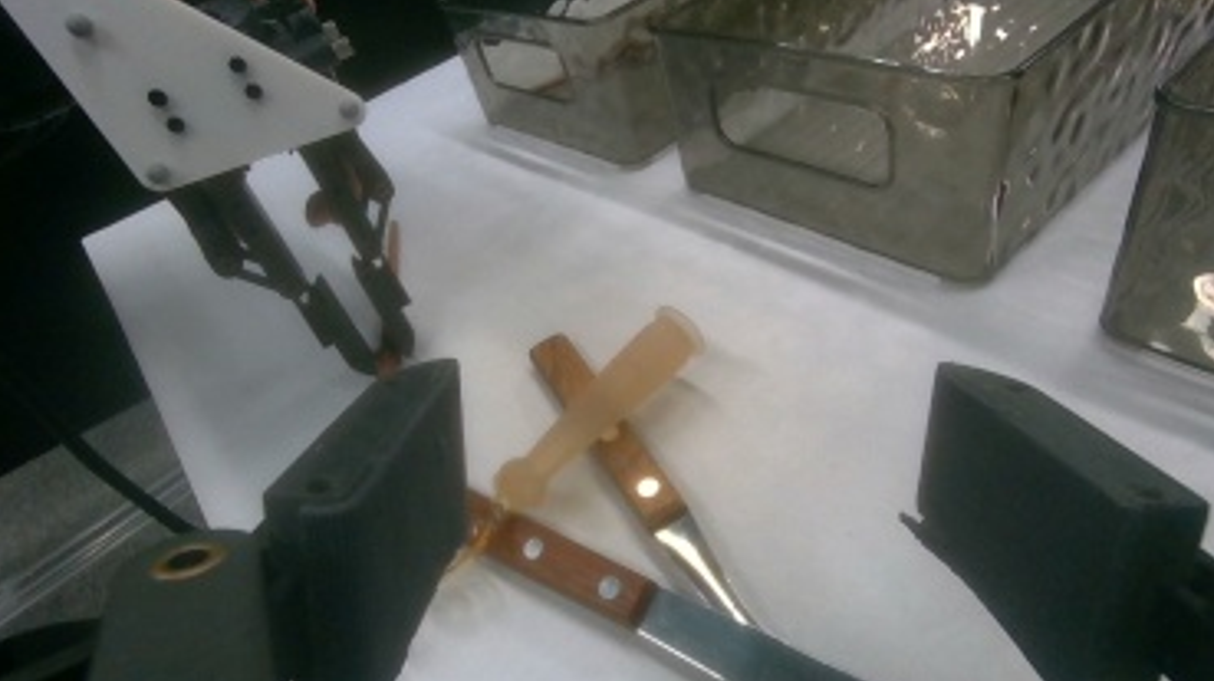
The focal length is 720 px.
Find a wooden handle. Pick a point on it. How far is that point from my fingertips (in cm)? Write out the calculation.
Where the fingertips would meet: pixel (683, 411), depth ≈ 11.2 cm
Wooden handle: pixel (524, 544), depth ≈ 20.5 cm
Forward = object depth - fingertip depth = 20.5 - 11.2 = 9.3 cm
Right of the fingertips ≈ -3.8 cm
Down from the fingertips ≈ 4.5 cm
Total distance = √(forward² + right² + down²) = √(9.3² + (-3.8)² + 4.5²) = 11.0 cm
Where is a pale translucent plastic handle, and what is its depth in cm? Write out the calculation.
Pixel: (666, 347)
Edges: (507, 502), (688, 321)
Apparent size = √((688 - 507)² + (502 - 321)²) = 256 px
Physical size ≈ 8.1 cm
Distance from the camera = focal length · physical size / apparent size = 720 · 8.1 / 256 = 22.8 cm
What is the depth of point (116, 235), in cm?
46.7
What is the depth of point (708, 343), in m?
0.26
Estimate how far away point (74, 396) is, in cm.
126.1
